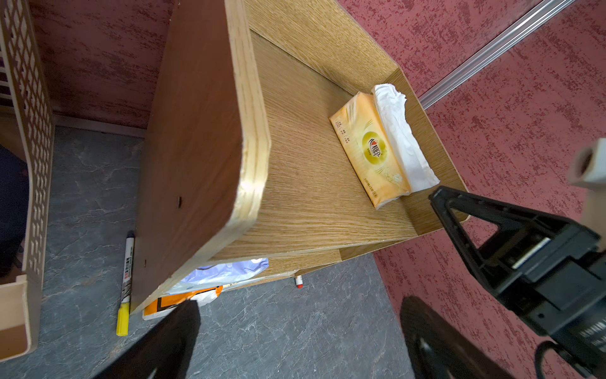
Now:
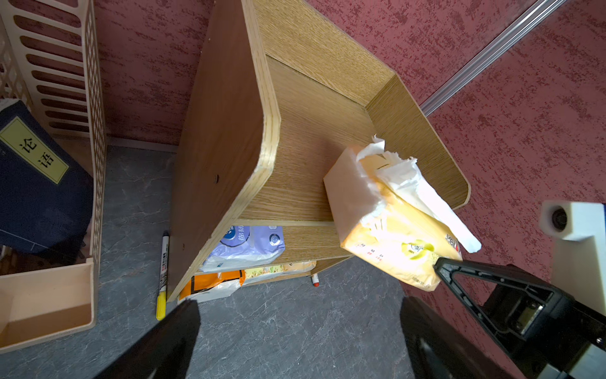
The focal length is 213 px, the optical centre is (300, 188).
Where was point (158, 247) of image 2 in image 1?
[120, 251]
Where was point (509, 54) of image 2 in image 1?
[509, 55]
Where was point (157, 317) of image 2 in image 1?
[118, 333]
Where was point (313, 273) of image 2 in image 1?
[297, 275]
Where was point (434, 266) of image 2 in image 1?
moved
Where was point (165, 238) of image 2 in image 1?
[129, 240]
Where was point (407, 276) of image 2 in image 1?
moved
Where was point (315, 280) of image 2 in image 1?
[299, 282]
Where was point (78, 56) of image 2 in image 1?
out of view
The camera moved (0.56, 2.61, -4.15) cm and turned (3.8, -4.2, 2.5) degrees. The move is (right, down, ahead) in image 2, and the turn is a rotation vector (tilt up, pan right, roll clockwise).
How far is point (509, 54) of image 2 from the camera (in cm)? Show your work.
Match in image 1: (509, 55)
Lens distortion: small, but non-square pixels can throw off triangulation
Depth ≈ 58.9 cm
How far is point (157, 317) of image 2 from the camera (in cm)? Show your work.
Match in image 1: (118, 333)
Lens distortion: small, but non-square pixels can throw off triangulation
Depth ≈ 34.8 cm
